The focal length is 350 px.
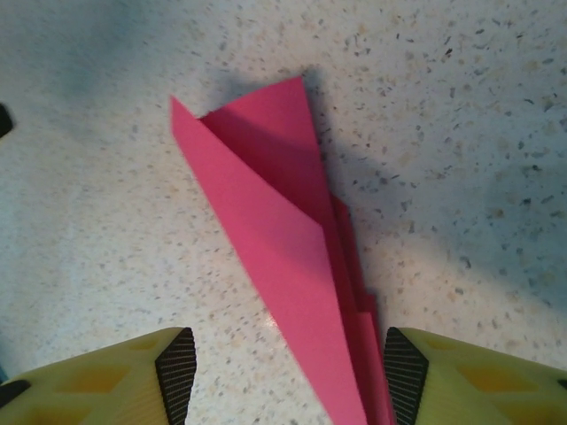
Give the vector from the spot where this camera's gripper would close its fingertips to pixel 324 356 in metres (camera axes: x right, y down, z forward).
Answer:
(0.015, 0.023, 0.050)

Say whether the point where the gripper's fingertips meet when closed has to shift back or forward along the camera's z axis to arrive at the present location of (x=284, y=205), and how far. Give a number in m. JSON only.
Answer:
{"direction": "forward", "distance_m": 0.047}

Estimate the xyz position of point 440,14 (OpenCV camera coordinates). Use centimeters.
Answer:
(5.6, -7.2, 12.3)

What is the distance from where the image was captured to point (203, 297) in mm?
196

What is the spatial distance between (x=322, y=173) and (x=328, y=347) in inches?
2.84

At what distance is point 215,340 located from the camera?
7.53 inches

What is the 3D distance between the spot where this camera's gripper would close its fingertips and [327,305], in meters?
0.047

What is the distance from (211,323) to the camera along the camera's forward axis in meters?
0.193

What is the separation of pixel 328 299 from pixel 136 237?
14.9cm

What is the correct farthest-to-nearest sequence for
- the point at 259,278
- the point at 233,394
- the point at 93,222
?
the point at 93,222, the point at 233,394, the point at 259,278

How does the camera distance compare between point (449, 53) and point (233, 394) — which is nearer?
point (449, 53)

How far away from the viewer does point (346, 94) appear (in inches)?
5.65

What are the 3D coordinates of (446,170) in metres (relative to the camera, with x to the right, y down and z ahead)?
(0.058, -0.016, 0.123)

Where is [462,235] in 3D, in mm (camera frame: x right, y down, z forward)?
(62, 7, 121)

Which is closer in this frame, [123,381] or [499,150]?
[123,381]

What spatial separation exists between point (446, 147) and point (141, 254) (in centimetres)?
19.1

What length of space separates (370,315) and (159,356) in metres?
0.089

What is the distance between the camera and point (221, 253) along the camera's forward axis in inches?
7.34

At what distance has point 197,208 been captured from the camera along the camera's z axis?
0.196 meters

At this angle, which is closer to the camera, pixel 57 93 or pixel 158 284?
pixel 158 284

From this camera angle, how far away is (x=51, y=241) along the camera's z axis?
299 mm

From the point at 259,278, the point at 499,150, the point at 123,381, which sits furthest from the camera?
the point at 259,278

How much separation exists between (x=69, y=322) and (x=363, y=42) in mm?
303

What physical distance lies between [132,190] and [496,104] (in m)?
0.208

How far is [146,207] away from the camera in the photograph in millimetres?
222

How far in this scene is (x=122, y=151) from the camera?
0.235 metres

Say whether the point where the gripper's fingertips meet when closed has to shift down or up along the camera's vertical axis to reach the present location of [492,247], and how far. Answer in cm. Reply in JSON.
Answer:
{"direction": "up", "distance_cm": 2.4}
